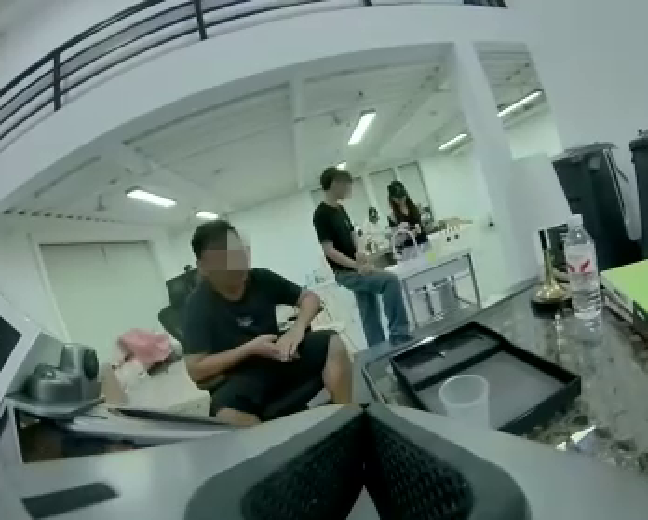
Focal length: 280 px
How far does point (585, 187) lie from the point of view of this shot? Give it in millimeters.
roughly 1432 mm

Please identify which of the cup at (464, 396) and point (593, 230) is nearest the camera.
the cup at (464, 396)

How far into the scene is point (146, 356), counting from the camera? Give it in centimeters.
roughly 422.8 cm

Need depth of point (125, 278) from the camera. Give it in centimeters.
roughly 485.6 cm

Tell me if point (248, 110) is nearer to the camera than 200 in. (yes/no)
yes

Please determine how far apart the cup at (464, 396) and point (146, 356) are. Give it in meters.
roughly 5.196 m

